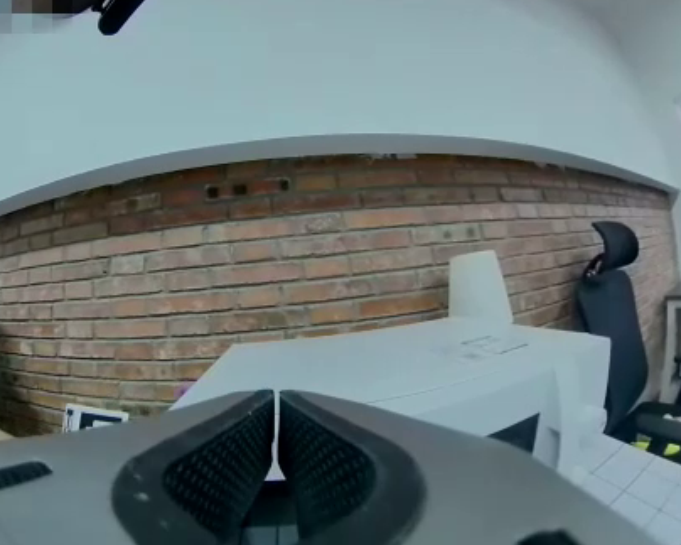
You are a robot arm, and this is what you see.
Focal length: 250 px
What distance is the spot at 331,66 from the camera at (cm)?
Roughly 56 centimeters from the viewpoint.

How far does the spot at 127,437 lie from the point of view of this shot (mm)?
About 50 millimeters from the camera.

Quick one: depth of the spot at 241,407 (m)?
Its depth is about 0.09 meters.

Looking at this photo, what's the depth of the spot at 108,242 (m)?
Somewhere near 0.52 meters.

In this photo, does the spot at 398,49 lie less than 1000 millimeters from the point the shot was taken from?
Yes

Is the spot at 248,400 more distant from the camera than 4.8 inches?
No

